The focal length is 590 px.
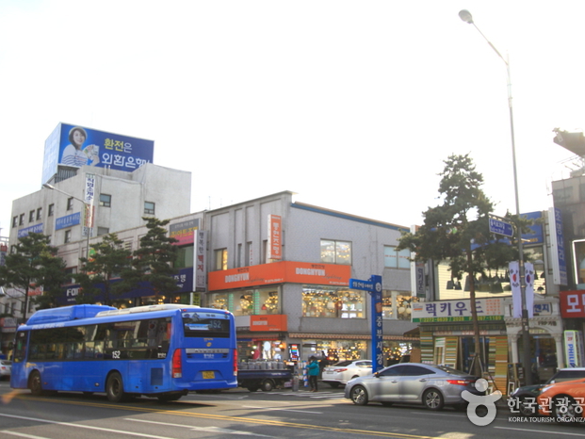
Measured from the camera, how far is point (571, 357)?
2228 centimetres

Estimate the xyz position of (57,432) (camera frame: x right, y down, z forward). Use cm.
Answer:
(-456, 415, 1134)

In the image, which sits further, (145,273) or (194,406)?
(145,273)

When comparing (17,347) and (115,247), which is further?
(115,247)

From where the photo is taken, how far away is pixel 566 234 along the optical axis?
23.5m

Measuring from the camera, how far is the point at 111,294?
141 feet

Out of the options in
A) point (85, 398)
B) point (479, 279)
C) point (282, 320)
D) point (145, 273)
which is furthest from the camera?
point (145, 273)

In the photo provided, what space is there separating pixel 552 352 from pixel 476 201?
286 inches

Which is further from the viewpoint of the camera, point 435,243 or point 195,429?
point 435,243

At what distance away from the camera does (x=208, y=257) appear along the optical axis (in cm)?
4063

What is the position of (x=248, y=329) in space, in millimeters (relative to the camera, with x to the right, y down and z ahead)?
(-2733, 6770, 36068)

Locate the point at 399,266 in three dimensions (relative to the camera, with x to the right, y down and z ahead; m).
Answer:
(7.41, 3.22, 40.48)

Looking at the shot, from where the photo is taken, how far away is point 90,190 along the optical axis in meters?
53.3

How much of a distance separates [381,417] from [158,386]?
6.45 meters

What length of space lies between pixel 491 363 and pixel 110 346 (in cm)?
1580

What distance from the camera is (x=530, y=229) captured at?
2416 centimetres

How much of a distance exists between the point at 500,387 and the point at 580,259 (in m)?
5.93

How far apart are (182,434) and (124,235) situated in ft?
122

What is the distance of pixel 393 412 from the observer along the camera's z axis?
16074 mm

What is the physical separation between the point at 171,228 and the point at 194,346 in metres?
26.6

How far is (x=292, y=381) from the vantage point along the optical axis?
1051 inches

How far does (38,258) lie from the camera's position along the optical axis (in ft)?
149

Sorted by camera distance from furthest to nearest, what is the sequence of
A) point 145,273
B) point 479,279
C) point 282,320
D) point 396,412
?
point 145,273 > point 282,320 > point 479,279 > point 396,412
